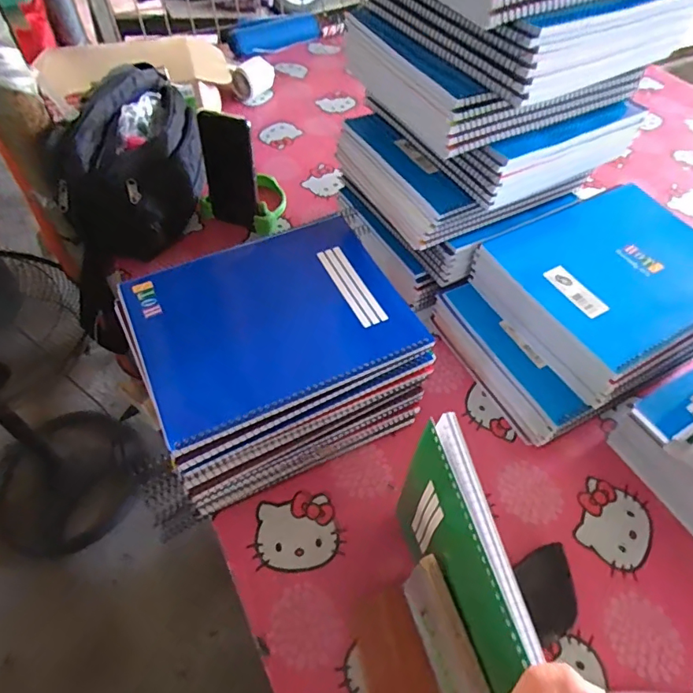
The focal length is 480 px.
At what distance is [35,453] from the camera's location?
1410 millimetres

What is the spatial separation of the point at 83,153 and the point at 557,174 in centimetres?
54.7

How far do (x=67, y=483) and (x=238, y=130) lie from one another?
120.8 centimetres

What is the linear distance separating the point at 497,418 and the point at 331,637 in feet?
0.94

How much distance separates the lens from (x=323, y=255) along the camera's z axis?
0.51 metres

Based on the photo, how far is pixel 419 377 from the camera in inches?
18.59

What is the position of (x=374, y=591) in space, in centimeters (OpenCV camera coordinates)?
(2.5, 22.4, 43.4)

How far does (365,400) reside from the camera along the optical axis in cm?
45.4

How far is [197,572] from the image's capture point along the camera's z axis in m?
1.22

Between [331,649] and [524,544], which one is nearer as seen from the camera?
[331,649]

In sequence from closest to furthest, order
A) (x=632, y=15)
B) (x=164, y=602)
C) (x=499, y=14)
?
(x=499, y=14)
(x=632, y=15)
(x=164, y=602)

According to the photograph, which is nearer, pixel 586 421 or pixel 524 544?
pixel 524 544

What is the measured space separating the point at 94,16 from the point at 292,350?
925 millimetres

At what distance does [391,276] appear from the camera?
0.62m

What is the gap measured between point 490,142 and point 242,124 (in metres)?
0.32

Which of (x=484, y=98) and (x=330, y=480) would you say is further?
(x=330, y=480)

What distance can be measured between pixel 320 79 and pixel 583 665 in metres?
1.07

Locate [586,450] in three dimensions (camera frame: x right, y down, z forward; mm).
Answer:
(264, 114, 525)

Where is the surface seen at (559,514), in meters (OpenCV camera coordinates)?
(0.216, 0.170, 0.483)

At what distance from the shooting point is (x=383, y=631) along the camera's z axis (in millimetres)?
417

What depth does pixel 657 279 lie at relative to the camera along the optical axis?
1.699ft

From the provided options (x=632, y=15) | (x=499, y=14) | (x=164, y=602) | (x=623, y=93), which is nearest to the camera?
(x=499, y=14)

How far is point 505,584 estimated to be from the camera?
0.853 ft
